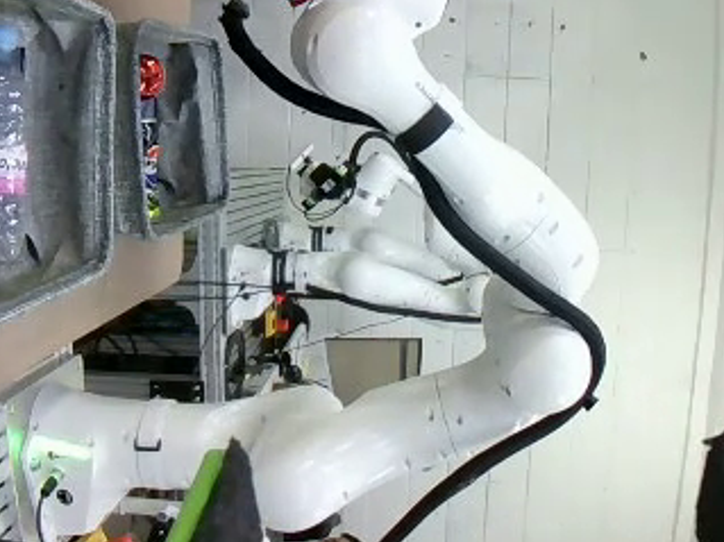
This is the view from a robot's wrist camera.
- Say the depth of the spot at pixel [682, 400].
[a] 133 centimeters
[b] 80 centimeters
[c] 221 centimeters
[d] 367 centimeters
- d
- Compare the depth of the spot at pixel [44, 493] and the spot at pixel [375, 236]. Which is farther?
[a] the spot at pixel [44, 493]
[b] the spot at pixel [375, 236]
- b
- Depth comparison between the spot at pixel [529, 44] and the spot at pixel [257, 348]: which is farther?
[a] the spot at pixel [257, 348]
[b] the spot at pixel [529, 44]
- b
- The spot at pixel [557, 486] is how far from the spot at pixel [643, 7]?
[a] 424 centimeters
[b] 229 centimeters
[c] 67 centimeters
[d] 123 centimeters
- b
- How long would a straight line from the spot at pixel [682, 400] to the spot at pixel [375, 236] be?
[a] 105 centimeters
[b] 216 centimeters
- b
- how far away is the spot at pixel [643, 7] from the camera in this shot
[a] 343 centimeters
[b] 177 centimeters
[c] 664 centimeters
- a
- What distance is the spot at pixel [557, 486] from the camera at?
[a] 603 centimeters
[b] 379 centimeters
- b
